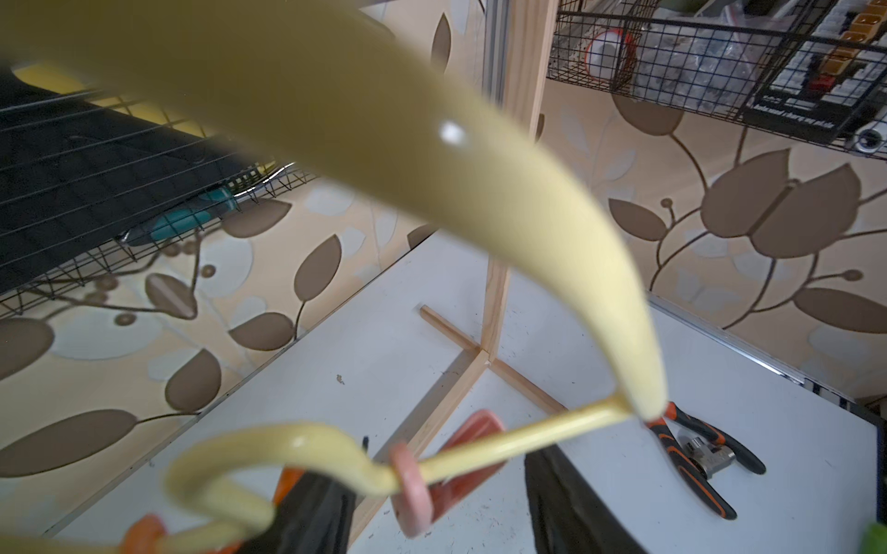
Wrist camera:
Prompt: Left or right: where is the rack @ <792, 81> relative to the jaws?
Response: Right

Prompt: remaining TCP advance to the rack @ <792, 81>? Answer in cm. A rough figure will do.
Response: 26cm

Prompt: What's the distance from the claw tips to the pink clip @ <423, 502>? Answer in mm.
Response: 20mm

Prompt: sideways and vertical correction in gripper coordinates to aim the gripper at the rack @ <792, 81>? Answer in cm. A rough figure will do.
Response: 31cm to the right, then 11cm up

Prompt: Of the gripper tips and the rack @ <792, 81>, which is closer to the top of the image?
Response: The rack @ <792, 81>

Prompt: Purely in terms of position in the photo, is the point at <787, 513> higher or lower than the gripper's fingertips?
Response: Lower

